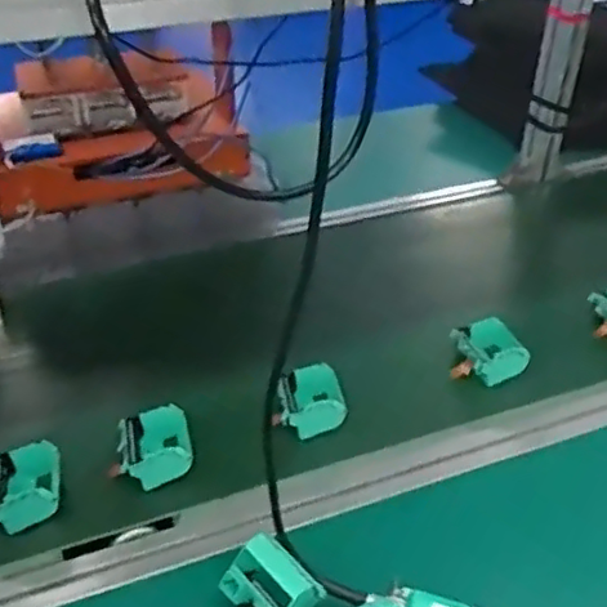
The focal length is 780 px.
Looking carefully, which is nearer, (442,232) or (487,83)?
(442,232)

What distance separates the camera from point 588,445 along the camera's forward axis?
77.5 cm

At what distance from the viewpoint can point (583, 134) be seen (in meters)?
1.23

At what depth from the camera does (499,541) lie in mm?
745

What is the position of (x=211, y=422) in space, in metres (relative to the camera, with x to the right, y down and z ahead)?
(-0.099, 0.128, 0.848)

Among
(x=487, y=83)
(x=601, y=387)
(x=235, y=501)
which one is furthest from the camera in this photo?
(x=487, y=83)

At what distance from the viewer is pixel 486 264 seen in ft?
4.08

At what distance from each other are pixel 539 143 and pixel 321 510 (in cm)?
73.9

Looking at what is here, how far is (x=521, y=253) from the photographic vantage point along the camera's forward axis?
1.26 metres

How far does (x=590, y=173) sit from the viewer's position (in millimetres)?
1212

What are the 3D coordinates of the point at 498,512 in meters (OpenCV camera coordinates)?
(0.185, 0.199, 0.747)

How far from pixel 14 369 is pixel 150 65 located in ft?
1.31

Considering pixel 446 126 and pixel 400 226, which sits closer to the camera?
pixel 400 226

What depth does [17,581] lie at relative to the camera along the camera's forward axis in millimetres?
654

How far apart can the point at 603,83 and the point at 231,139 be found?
58.4 cm

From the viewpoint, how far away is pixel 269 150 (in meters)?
1.06

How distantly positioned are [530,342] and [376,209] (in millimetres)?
325

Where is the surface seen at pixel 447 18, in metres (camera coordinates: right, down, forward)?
(0.261, -0.514, 1.398)

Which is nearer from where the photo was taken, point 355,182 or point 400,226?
point 400,226

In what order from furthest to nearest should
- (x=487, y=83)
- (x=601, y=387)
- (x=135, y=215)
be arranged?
(x=487, y=83) → (x=135, y=215) → (x=601, y=387)

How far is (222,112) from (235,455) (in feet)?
1.39

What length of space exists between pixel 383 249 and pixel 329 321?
138mm

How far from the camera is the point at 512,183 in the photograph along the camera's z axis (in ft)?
4.03
